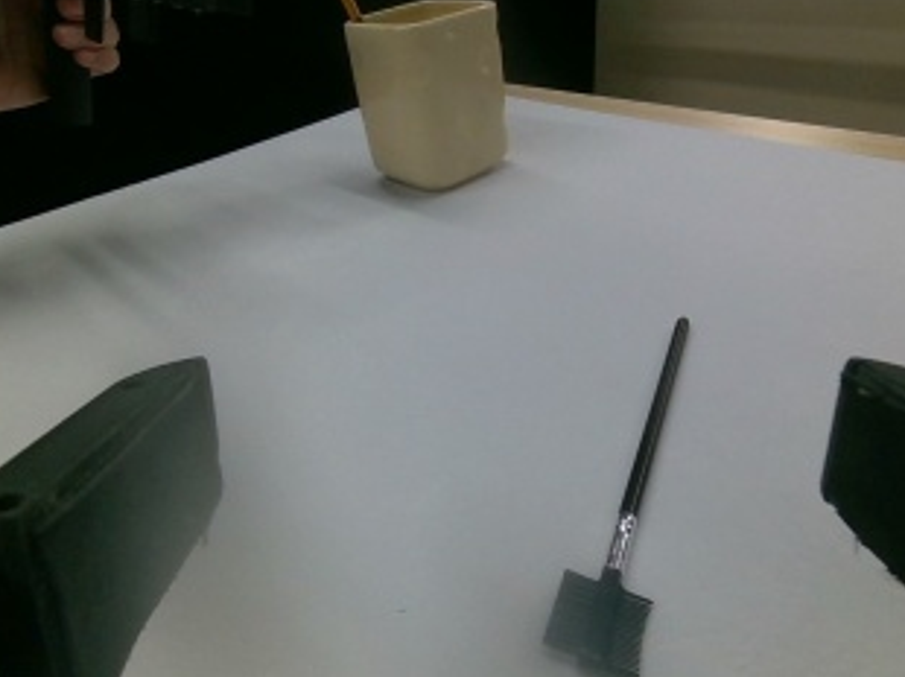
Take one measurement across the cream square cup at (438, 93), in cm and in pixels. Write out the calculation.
True size ≈ 9.8 cm
Endpoints: (360, 104), (502, 85)
Size in pixels = sqrt((502 - 360)^2 + (104 - 85)^2) = 143 px
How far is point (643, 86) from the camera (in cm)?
160.6
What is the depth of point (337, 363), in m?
0.29
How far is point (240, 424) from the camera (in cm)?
26.7
